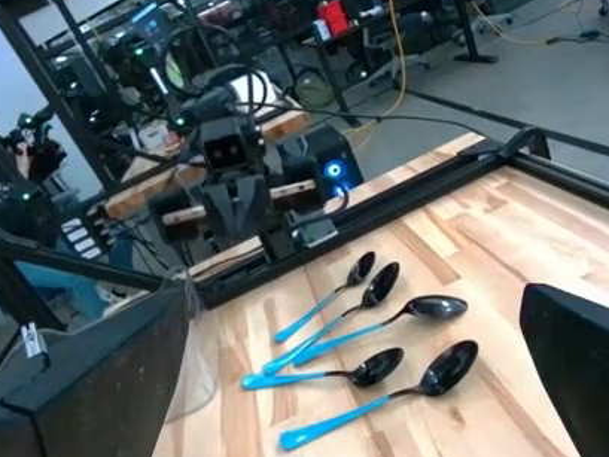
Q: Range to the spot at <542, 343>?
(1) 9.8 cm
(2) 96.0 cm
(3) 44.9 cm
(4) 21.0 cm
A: 1
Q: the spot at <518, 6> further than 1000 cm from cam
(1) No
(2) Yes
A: 1
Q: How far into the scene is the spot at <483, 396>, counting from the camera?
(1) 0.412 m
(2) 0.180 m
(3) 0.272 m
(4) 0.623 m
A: 1
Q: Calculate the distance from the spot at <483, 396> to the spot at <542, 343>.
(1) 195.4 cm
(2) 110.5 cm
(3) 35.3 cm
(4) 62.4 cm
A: 3
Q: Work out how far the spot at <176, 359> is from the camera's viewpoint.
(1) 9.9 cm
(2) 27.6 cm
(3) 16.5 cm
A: 1
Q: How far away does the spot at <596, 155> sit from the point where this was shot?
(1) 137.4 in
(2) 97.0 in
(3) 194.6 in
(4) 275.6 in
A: 2
